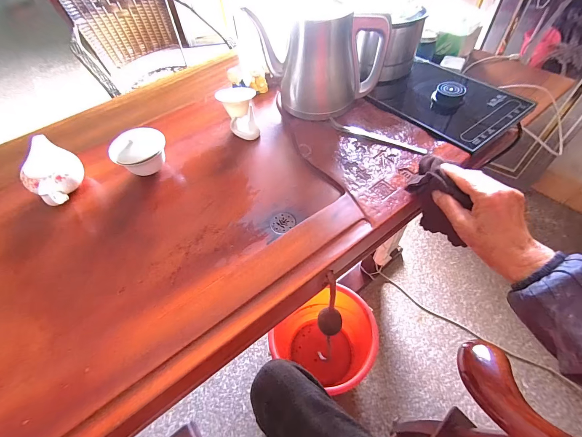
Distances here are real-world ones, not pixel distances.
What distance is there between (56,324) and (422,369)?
1.036 metres

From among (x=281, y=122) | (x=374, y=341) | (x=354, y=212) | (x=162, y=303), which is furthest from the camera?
(x=374, y=341)

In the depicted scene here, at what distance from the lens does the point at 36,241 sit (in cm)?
41.1

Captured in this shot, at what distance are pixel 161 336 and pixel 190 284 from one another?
6.6cm

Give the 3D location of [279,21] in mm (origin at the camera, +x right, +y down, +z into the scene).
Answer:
(-65, -1104, 1607)

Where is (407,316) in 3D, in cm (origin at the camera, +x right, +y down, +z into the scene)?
(44.4, 37.2, 109.0)

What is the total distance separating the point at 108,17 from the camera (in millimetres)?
1142

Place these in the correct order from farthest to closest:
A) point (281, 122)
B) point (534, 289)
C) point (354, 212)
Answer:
point (281, 122)
point (354, 212)
point (534, 289)

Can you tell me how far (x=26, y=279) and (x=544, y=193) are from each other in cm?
189.8

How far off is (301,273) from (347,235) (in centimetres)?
8.4

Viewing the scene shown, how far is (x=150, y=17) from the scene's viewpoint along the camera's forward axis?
124.4cm

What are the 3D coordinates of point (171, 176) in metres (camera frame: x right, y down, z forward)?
(-0.202, -0.071, 0.484)

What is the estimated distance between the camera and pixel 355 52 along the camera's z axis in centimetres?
48.4

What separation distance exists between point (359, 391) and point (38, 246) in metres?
0.957

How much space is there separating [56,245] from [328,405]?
1.649ft

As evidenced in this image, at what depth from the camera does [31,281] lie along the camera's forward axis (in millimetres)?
379

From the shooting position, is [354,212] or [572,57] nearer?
[354,212]

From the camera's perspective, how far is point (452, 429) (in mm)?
514

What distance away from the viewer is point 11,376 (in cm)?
30.7

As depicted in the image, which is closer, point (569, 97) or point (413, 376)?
point (413, 376)

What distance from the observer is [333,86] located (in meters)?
0.513

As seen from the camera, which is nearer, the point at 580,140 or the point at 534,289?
the point at 534,289

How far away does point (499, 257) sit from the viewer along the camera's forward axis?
318 mm
